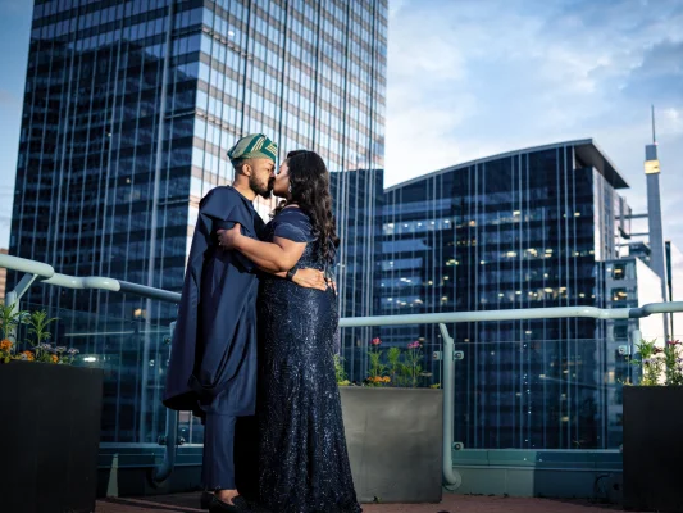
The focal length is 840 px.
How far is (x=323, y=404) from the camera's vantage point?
334 centimetres

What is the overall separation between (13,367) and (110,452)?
7.04ft

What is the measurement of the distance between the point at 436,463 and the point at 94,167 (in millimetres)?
73460

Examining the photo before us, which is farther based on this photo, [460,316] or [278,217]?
[460,316]

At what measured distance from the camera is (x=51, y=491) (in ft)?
11.3

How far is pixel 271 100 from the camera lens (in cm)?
7665

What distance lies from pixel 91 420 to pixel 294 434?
3.48 feet

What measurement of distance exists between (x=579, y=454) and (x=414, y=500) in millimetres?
1311

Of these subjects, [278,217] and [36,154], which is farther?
[36,154]

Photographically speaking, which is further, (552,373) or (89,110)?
(89,110)

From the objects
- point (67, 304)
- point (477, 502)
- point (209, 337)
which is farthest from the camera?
point (67, 304)

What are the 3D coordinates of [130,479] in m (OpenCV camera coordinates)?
(-1.36, 1.43, 5.42)

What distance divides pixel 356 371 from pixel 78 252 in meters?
71.3

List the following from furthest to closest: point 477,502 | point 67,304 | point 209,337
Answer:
point 67,304 → point 477,502 → point 209,337

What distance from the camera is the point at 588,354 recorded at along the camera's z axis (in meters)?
6.28

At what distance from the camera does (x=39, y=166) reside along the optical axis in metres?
78.8

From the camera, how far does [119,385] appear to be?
5339 mm

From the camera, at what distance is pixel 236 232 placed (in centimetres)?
325

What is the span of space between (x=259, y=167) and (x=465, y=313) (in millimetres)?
3238

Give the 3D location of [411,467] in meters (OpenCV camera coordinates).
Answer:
(0.47, 1.40, 5.59)

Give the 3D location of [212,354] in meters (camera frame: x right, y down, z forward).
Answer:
(-0.48, 0.36, 3.13)

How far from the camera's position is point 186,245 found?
6786 centimetres

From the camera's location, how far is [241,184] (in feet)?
11.6
